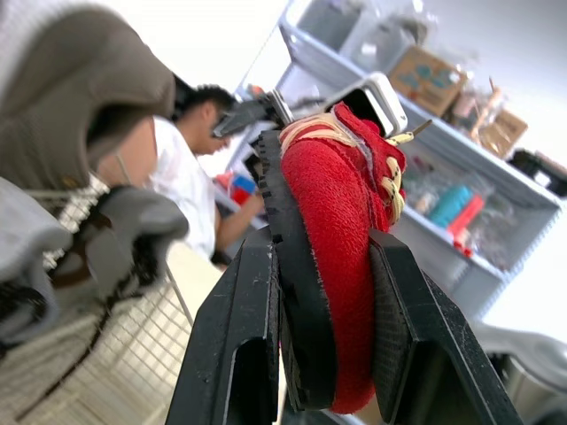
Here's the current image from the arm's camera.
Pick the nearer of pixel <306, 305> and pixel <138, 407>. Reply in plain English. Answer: Pixel <306, 305>.
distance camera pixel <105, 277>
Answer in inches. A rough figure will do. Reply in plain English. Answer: Looks like 9 in.
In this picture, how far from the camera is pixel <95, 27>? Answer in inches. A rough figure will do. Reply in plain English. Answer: It's about 8 in away.
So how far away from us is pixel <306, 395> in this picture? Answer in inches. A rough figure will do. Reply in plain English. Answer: Estimated at 3 in.
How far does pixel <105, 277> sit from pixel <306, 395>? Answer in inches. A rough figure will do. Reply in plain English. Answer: About 8 in.
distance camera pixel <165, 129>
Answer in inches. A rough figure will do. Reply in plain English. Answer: Maybe 41 in.
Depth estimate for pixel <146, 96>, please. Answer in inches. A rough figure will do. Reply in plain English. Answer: It's roughly 8 in from the lens.
